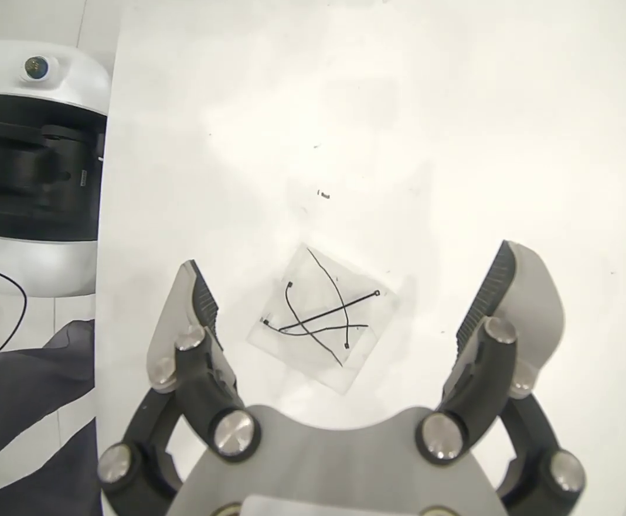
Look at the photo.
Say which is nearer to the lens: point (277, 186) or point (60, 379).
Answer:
Point (277, 186)
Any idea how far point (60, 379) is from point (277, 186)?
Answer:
31.7 inches
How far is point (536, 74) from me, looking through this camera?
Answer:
8.5 inches
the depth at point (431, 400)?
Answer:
10.1 inches
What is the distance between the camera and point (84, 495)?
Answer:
19.0 inches
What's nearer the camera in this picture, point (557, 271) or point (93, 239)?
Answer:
Point (557, 271)
